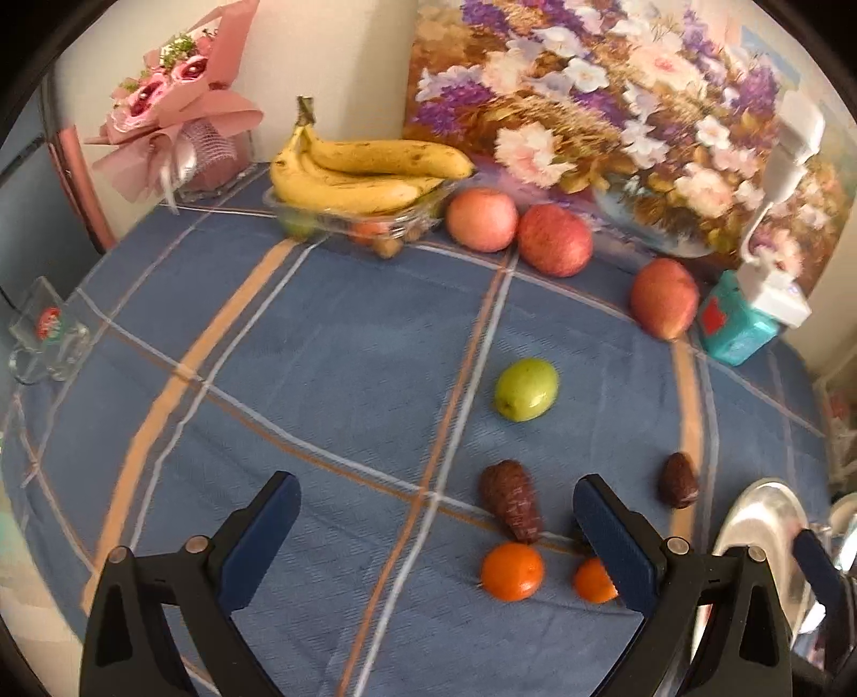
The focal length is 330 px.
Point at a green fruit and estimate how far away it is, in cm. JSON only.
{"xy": [525, 393], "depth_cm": 20.8}
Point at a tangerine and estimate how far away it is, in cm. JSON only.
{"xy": [513, 567], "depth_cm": 15.6}
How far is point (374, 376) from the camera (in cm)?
24.0
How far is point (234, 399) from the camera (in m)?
0.22
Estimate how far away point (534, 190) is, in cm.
31.0
